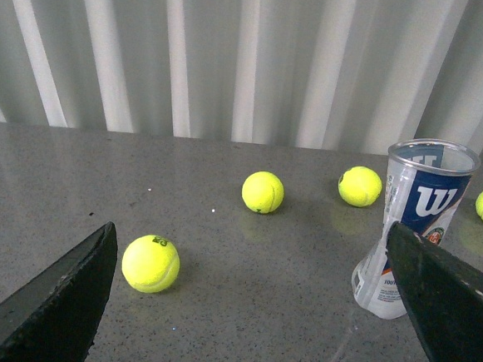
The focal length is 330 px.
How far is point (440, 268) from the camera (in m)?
0.078
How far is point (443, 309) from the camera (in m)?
0.078
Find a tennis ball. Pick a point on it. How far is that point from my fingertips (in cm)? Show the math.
Where the fingertips would meet: pixel (248, 237), depth ≈ 10.2 cm
Tennis ball: pixel (150, 262), depth ≈ 36.9 cm
Forward = object depth − fingertip depth = 36.9 − 10.2 = 26.7 cm
Right of the fingertips ≈ -8.6 cm
Down from the fingertips ≈ 8.5 cm
Total distance = √(forward² + right² + down²) = √(26.7² + (-8.6)² + 8.5²) = 29.3 cm
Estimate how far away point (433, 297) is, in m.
0.081
